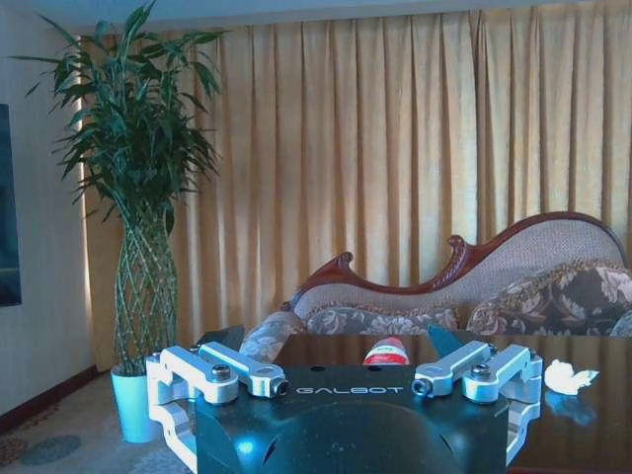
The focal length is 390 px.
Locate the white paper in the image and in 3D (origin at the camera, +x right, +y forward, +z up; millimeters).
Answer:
[571, 376], at (360, 549, -191)

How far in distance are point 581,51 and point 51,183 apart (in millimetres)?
3400

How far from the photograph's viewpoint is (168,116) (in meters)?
1.850

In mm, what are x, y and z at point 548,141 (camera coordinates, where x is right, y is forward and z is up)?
(1466, 2458, 638)

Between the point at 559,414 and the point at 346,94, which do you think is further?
the point at 346,94

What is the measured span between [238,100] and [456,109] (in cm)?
141.6

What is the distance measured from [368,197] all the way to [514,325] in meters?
1.208

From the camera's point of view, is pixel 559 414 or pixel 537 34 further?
pixel 537 34

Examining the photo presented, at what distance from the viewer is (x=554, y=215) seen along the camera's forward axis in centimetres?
194.0

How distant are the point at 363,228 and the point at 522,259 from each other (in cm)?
98.2

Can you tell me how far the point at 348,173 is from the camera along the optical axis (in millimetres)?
2547

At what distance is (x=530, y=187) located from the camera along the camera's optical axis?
97.47 inches

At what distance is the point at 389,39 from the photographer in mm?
2481

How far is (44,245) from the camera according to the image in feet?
7.691

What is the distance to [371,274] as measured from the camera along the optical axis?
2.550 meters

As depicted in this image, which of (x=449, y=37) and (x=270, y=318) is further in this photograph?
(x=449, y=37)

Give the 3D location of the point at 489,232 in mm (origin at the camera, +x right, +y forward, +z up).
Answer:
(1101, 2495, 61)

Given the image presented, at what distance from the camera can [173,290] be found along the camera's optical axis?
81.19 inches
